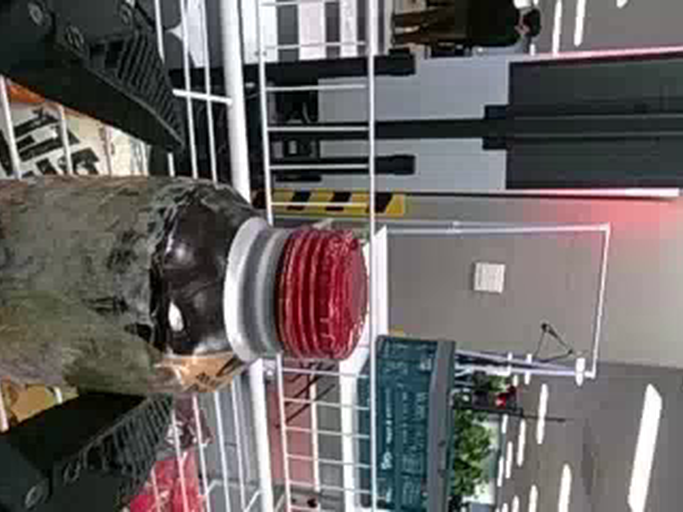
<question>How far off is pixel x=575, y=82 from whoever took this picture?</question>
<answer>approximately 115.5 cm</answer>
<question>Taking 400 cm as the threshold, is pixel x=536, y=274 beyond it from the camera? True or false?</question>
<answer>false</answer>
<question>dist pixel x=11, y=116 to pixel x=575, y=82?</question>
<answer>approximately 122.6 cm</answer>
